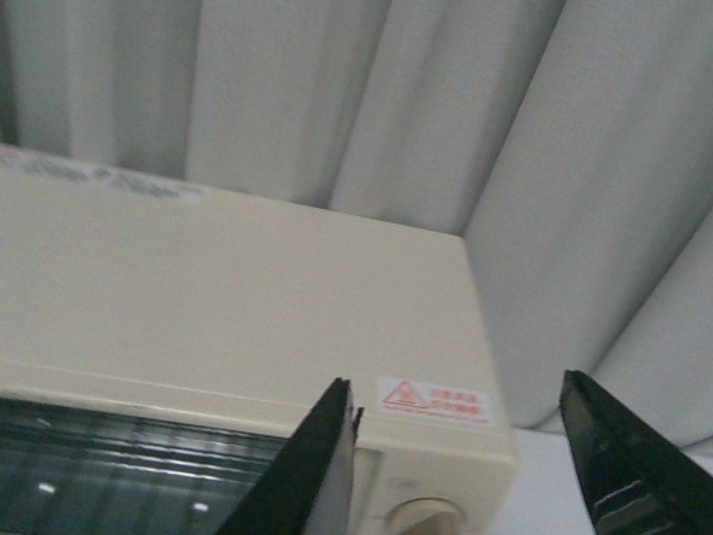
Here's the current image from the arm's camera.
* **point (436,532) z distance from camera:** 263 millimetres
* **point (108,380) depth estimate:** 226 millimetres
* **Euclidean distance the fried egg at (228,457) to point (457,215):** No fried egg in view
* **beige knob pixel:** (423,531)
